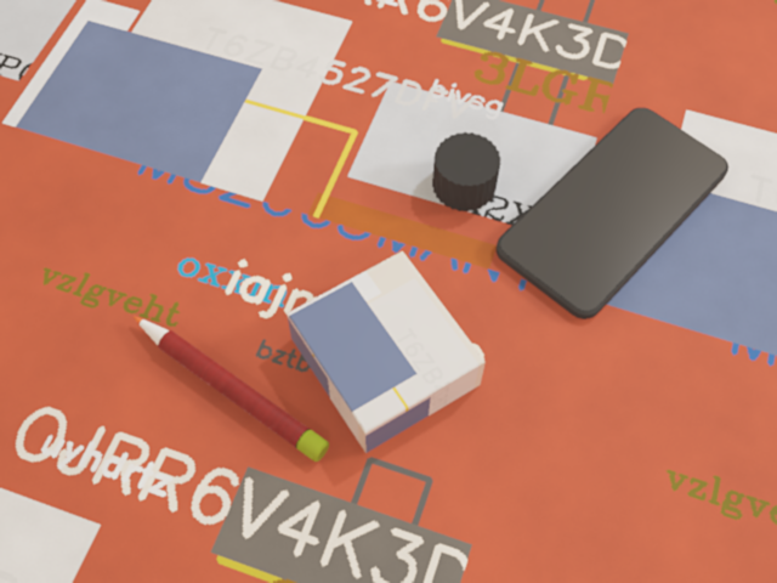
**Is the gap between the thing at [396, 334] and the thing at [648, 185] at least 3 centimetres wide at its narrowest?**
Yep

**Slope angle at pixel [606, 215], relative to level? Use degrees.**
0

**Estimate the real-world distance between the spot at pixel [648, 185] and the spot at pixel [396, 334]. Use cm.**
19

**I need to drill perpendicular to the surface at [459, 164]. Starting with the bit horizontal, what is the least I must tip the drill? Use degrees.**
90

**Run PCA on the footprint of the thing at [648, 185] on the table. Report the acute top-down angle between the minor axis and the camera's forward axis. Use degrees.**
47

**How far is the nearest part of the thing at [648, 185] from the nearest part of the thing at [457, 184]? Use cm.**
2

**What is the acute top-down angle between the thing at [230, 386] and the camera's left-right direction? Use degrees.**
36

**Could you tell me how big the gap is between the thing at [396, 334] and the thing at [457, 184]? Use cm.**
6

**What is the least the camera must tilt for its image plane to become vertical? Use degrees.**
61

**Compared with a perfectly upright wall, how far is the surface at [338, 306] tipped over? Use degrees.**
90

